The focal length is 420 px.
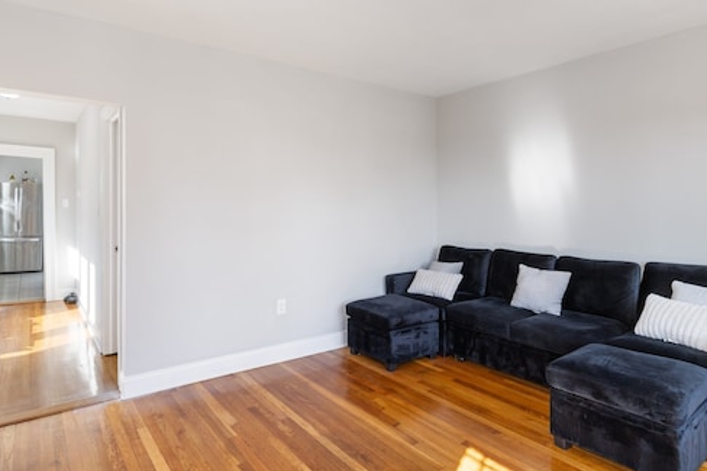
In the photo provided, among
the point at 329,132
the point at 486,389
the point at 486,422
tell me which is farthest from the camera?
the point at 329,132

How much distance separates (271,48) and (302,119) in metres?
0.66

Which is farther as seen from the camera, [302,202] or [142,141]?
[302,202]

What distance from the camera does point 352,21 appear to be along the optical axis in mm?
2705

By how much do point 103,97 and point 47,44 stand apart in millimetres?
411

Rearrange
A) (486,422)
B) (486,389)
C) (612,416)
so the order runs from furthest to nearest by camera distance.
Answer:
(486,389) > (486,422) > (612,416)

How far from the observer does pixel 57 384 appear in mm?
2953

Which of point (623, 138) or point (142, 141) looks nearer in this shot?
point (142, 141)

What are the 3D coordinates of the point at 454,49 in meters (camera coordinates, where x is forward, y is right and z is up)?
(3.29, 0.77, 1.44)

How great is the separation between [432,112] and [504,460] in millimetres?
3504

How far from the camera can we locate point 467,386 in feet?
10.4

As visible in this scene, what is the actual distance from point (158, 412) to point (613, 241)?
3539 mm

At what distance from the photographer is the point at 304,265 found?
3.71m

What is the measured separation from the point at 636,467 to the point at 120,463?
2.51 m

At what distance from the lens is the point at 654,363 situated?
231 cm

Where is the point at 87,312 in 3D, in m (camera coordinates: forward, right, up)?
(4.39, -2.88, -0.83)

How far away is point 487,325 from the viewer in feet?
11.1

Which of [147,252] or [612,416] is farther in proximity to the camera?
[147,252]

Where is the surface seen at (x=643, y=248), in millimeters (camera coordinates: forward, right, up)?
(3298, 2148, -92)

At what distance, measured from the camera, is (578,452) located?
2.35 meters

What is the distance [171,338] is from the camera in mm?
2998

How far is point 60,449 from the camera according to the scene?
2.20 meters

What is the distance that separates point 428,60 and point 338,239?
68.0 inches
